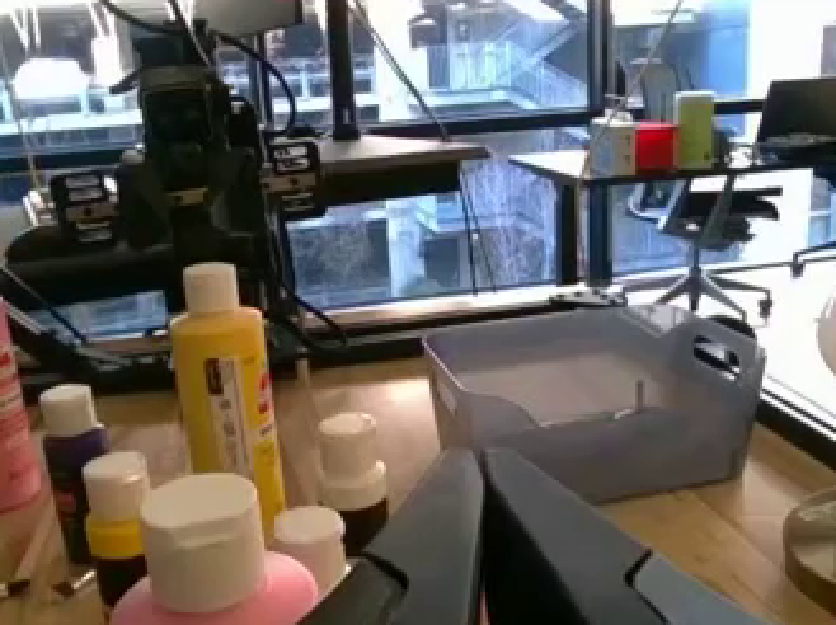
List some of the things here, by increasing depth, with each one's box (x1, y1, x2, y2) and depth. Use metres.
black paint bottle: [84, 452, 150, 617], 0.367 m
black paint bottle: [318, 412, 389, 556], 0.385 m
purple paint bottle: [38, 384, 109, 567], 0.450 m
gray plastic bin: [424, 305, 765, 503], 0.600 m
black office chair: [628, 178, 778, 320], 3.391 m

